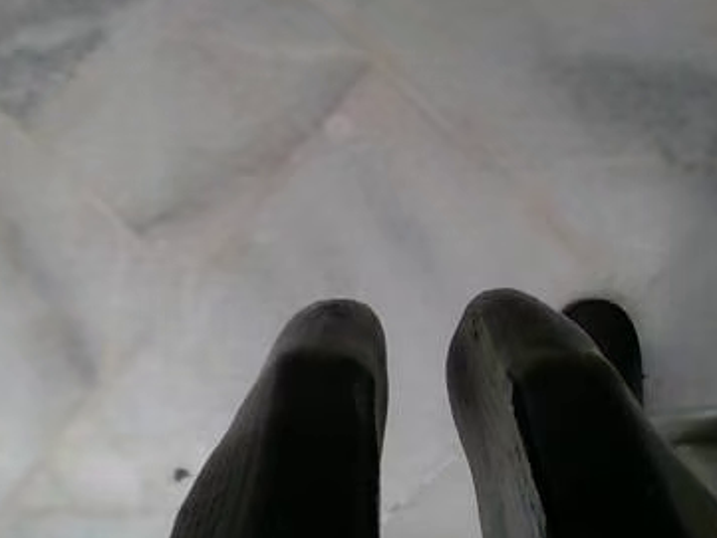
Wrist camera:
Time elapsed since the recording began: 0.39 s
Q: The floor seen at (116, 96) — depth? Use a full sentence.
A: The range from the camera to the floor seen at (116, 96) is 70.1 centimetres.
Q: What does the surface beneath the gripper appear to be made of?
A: It appears to be made of marble or a similar veined stone.
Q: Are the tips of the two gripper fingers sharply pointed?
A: No, the tips are rounded.
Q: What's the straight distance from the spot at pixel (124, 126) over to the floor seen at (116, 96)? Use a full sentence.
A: The direct distance between the spot at pixel (124, 126) and the floor seen at (116, 96) works out to 2.7 centimetres.
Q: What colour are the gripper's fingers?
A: The gripper's fingers are dark grey and black.
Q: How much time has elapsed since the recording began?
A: A total of 0.39 seconds has elapsed since the recording began.
